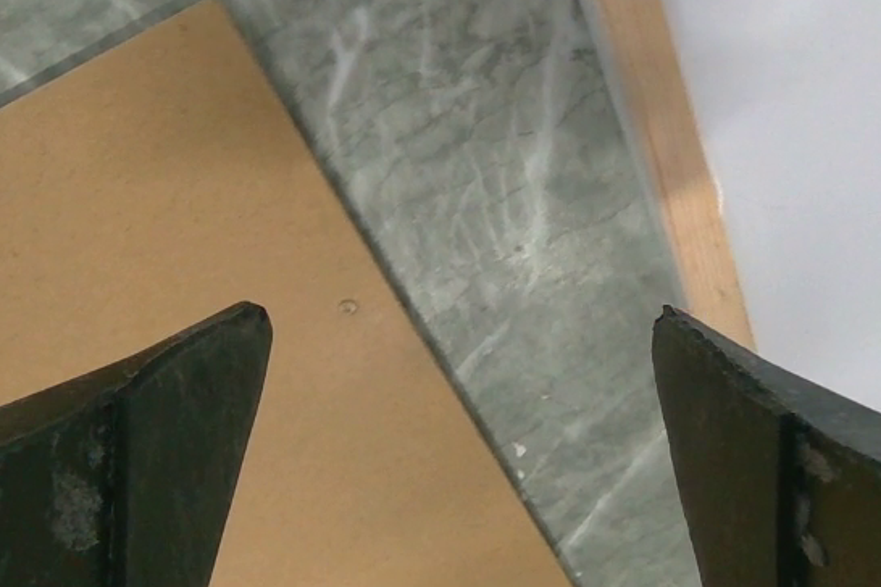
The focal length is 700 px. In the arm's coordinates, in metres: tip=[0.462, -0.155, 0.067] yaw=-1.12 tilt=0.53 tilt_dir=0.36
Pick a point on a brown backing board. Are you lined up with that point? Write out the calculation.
Brown backing board: at (123, 207)
Going straight down, the gripper lands at: (454, 232)
Gap right in the image ≈ -0.089 m
Gap up in the image ≈ 0.009 m
Image right, in the arm's axes = (cos(yaw), sin(yaw)) = (cos(-1.12), sin(-1.12)) = (0.436, -0.900)
Image up, in the arm's axes = (-sin(yaw), cos(yaw)) = (0.900, 0.436)
Move = gap right × image right + gap up × image up = -0.089 × (0.436, -0.900) + 0.009 × (0.900, 0.436) = (-0.031, 0.084) m
Goal = tip + move = (0.462, -0.155) + (-0.031, 0.084) = (0.431, -0.071) m
Distance to move = √((-0.031)² + 0.084²) = 0.090 m
Lined up (within 0.02 m)? 0.090 ≥ 0.02, so no
